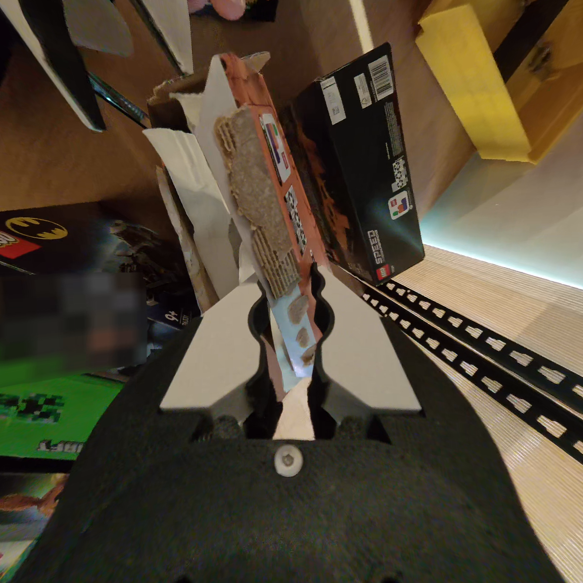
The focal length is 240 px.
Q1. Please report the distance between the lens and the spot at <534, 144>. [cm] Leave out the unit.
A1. 43.3

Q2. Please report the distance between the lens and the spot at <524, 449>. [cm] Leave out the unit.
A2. 26.8

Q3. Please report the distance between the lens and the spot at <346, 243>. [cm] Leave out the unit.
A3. 37.6

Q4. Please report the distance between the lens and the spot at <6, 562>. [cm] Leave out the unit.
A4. 19.6

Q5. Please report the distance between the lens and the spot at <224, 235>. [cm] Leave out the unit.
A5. 13.1

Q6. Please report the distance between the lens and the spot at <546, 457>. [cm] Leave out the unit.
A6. 25.3

